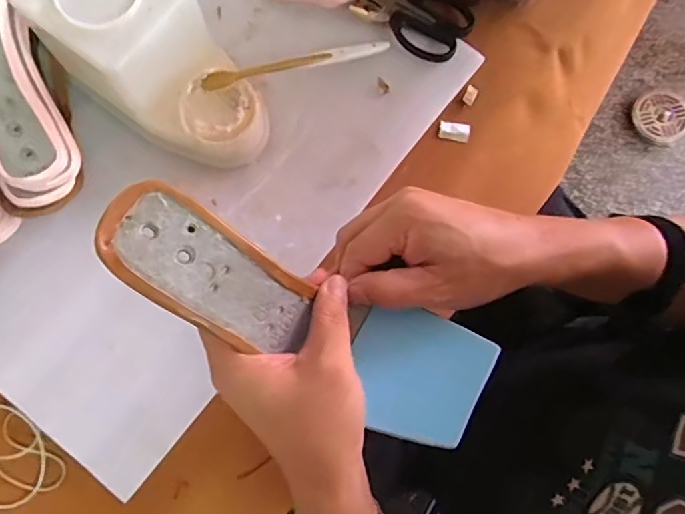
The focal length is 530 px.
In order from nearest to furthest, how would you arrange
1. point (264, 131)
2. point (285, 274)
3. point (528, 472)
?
point (285, 274) → point (528, 472) → point (264, 131)

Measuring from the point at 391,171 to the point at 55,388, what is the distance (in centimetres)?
35.3

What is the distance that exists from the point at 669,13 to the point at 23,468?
1604mm

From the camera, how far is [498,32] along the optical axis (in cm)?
51.7

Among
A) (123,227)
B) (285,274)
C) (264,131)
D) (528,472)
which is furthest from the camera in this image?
(264,131)

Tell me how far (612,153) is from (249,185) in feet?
3.53

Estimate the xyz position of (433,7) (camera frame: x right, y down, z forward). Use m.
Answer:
(0.089, -0.247, 0.524)

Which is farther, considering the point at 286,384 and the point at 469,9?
the point at 469,9

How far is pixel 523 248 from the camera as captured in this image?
32.7 cm

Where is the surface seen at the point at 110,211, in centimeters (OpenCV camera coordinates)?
(-11.9, -2.3, 26.7)

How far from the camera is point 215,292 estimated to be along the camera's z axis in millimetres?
286

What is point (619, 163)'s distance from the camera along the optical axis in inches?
49.72

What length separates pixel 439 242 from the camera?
1.048 feet

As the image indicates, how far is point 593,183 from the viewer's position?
1.26 metres

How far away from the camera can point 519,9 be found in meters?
0.53

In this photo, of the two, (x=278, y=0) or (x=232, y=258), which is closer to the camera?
(x=232, y=258)

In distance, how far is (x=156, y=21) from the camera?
40.1 cm

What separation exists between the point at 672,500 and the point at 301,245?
1.027 ft

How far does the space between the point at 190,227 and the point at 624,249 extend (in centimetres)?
27.4

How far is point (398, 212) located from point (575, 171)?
1086 mm

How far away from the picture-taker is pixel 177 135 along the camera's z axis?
0.46 m

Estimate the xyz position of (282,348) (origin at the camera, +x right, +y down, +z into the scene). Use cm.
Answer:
(-3.6, 5.5, 31.8)

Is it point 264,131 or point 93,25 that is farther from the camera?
point 264,131
